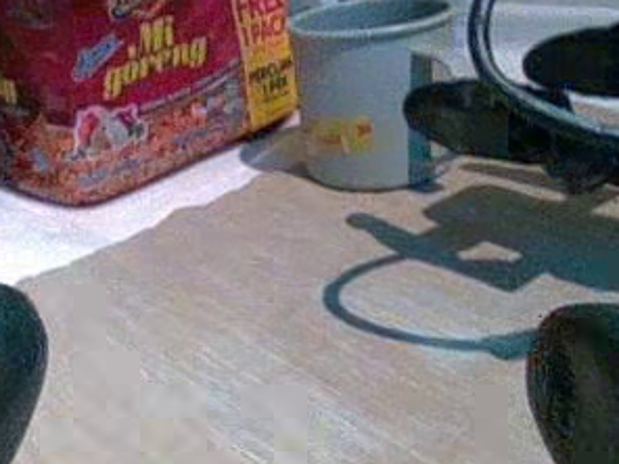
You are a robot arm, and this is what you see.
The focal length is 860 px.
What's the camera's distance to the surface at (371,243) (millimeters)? about 375 millimeters
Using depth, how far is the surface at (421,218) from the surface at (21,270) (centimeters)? about 18.6 centimeters
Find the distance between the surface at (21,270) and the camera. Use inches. about 15.1 inches
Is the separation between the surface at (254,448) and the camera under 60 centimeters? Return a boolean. true
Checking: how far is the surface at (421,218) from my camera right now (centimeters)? about 39.2 centimeters
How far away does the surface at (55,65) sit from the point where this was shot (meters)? about 0.411 meters
